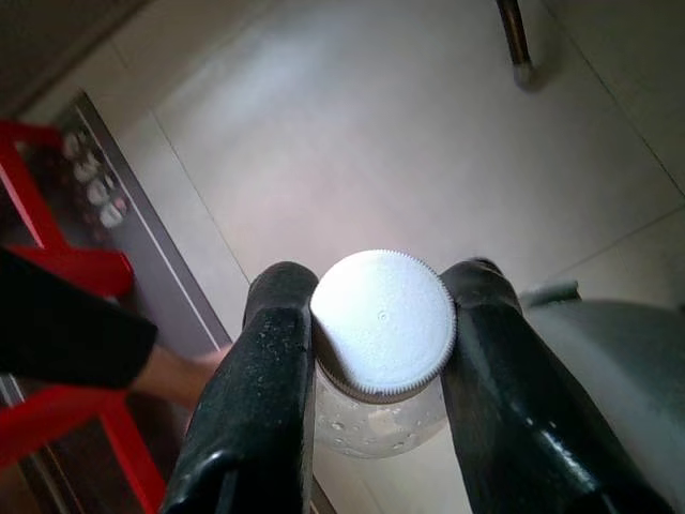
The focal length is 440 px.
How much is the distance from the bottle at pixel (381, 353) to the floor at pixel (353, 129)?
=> 25.5 inches
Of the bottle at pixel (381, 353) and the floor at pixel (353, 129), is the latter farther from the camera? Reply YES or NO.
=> YES
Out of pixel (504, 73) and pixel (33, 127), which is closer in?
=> Pixel (504, 73)
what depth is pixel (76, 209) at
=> 33.2 inches
